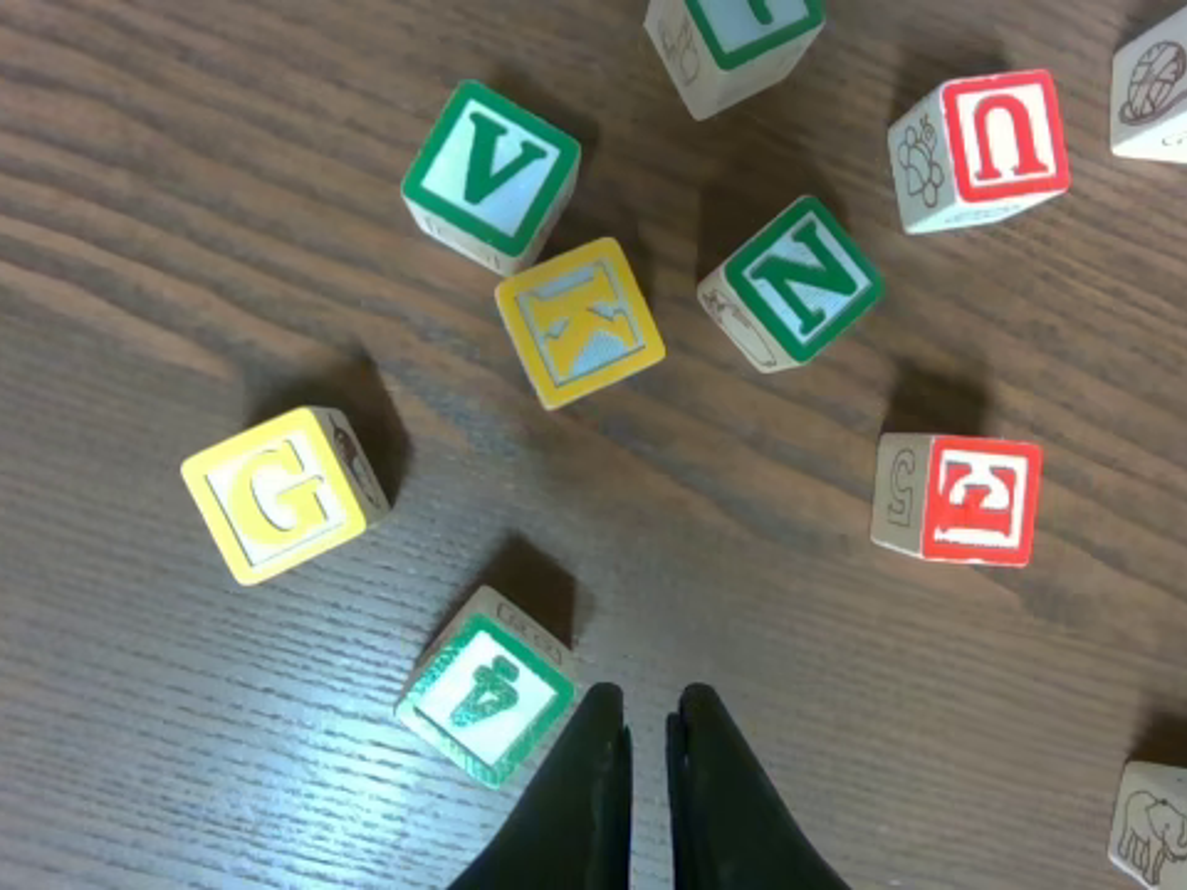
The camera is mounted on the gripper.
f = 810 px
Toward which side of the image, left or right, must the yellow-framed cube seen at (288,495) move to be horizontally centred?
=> right
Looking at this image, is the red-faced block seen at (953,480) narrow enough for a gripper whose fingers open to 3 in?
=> yes
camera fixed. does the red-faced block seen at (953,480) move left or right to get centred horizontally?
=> left
